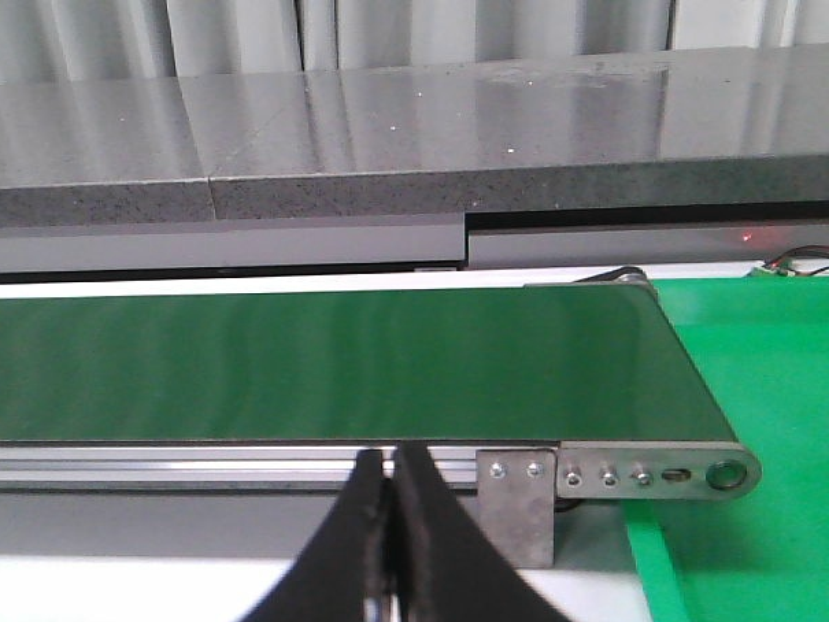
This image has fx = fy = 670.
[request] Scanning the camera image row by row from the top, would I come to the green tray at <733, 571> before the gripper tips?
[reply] No.
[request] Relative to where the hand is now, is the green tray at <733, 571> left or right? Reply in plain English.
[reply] Right!
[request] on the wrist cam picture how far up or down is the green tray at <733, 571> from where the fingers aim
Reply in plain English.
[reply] That's 14.4 cm down, gripper frame.
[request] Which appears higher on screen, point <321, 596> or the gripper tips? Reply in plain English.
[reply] The gripper tips are higher in the camera image.
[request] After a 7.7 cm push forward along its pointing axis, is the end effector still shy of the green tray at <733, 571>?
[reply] Yes.
